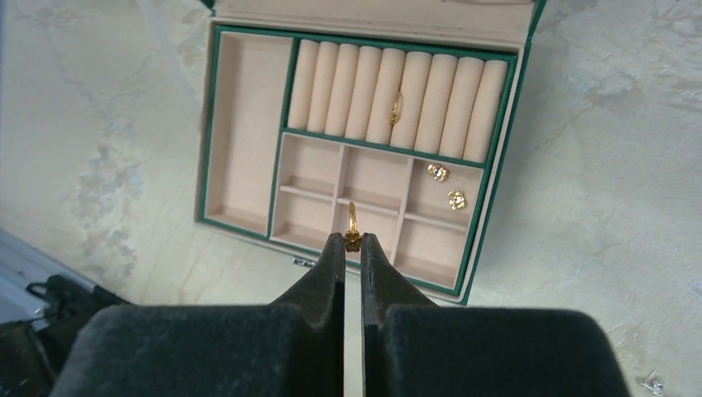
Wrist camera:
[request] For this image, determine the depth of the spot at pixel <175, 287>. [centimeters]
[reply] Roughly 40.1 centimeters from the viewpoint.
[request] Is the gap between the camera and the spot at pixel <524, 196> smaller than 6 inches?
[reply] no
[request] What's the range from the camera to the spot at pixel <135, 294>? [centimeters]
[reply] It's about 42.4 centimeters away.
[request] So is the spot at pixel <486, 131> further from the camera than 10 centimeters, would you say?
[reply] yes
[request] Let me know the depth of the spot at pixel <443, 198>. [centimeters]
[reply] I'd estimate 25.1 centimeters.
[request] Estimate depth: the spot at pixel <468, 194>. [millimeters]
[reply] The spot at pixel <468, 194> sits about 244 millimeters away.
